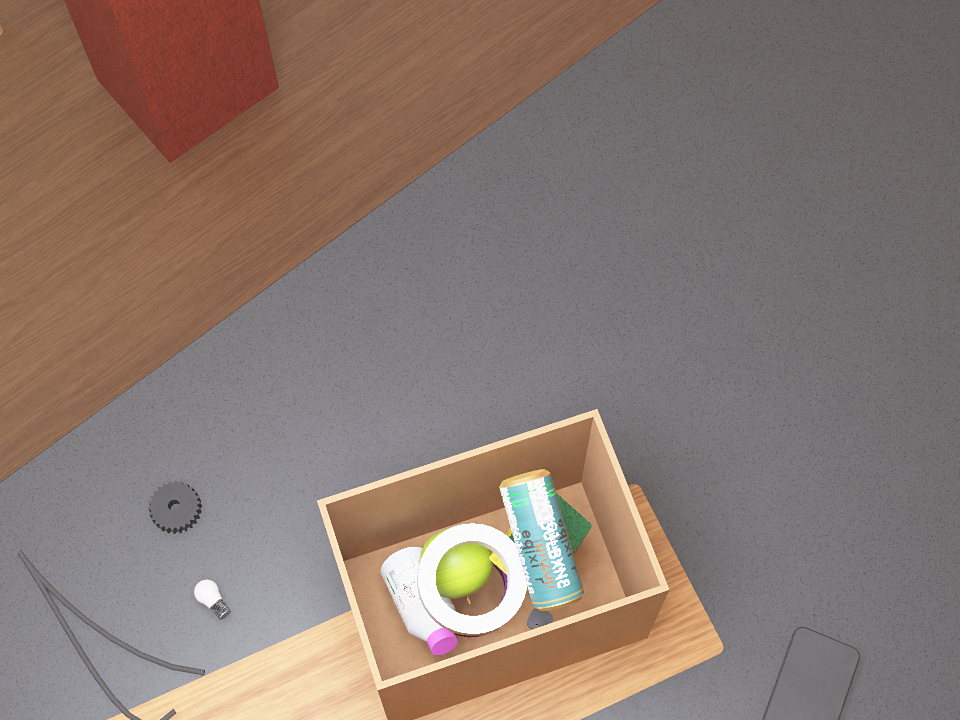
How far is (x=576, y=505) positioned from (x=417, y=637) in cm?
25.2

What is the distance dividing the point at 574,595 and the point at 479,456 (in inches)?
6.70

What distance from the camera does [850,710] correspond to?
169.9 centimetres

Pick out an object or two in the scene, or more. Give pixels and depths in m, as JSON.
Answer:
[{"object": "bottle", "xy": [410, 602], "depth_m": 1.654}, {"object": "gear", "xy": [178, 516], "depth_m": 1.768}]

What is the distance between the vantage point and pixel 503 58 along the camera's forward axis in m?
2.881

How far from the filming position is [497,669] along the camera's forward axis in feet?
5.245

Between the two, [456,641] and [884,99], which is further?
[884,99]

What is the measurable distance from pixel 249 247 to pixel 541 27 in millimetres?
692

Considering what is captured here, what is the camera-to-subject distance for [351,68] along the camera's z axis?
2.874 m

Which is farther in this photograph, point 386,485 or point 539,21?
point 539,21

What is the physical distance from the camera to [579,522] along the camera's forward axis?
1.671m

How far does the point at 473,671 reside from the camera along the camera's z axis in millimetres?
1565

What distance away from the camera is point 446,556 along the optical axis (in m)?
1.613

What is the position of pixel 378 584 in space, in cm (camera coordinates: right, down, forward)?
(-11.4, 25.2, 175.0)

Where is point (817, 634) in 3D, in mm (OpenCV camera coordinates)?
(373, 304, 1723)

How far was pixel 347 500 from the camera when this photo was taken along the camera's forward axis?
157.2 centimetres

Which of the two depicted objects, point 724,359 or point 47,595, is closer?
point 47,595

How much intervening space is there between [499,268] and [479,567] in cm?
43.5
